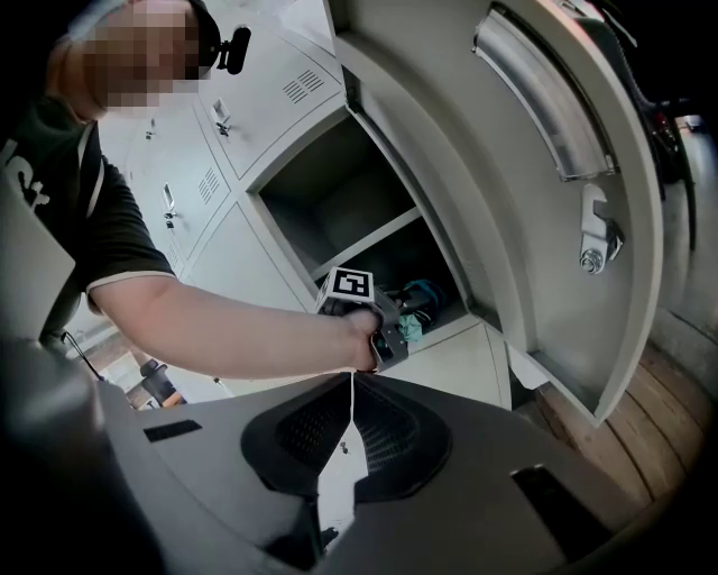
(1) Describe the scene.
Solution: A person in a dark short-sleeved top reaches toward a bank of pale metal lockers, holding a device with a black-and-white square marker on it. The view is a wide, curved one, with dark gripper jaws at the bottom. Wooden boards are visible at the lower right.
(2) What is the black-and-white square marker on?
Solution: The device in the person's hand
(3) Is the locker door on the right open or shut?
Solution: Open
(4) How far does the open locker at pixel x=294, y=181 lie from the point of view of this shot? Reply in plain English.
Solution: The estimated depth of the open locker at pixel x=294, y=181 from the camera is 38.4 cm.
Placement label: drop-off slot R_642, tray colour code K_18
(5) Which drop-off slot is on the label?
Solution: The drop-off slot is R_642.
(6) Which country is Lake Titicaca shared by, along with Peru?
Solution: Lake Titicaca is shared by Peru and Bolivia.
(7) So how far away from us is the point at pixel x=370, y=242 in this picture? Reply in plain English.
Solution: The range from the camera to the point at pixel x=370, y=242 is 30.8 cm.
(8) If you measured from the camera, would the surface at x=239, y=286 or the surface at x=462, y=336 be closer? Reply in plain English.
Solution: Weighing the surface at x=239, y=286 against the surface at x=462, y=336 for camera distance, the nearer is the surface at x=462, y=336.
